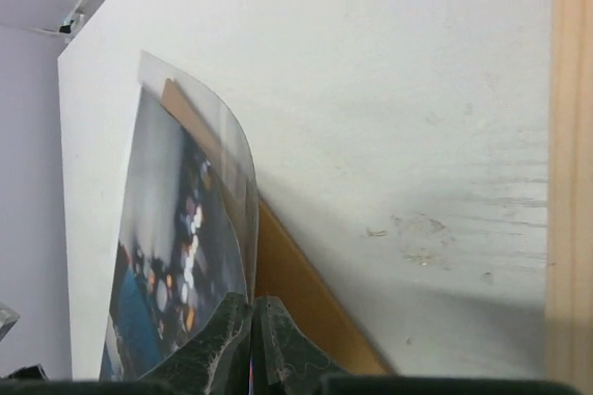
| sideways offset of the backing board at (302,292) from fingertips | 0.9 inches right |
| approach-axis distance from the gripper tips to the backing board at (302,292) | 1.4 inches |
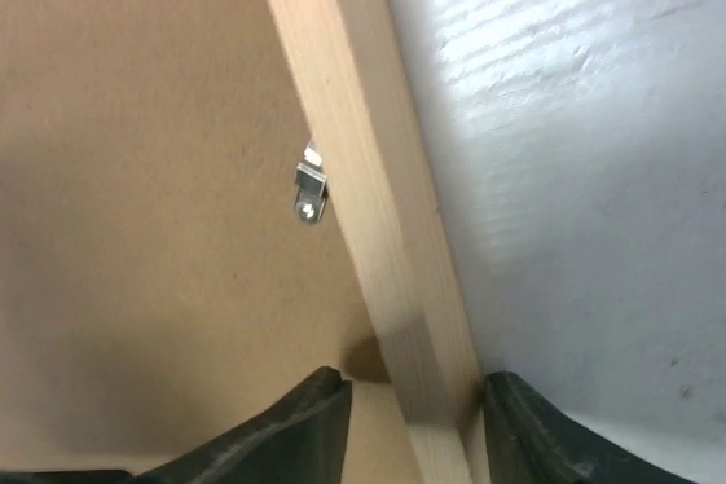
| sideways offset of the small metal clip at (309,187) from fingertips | 1.0 inches left |
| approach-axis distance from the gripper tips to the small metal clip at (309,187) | 1.0 inches |
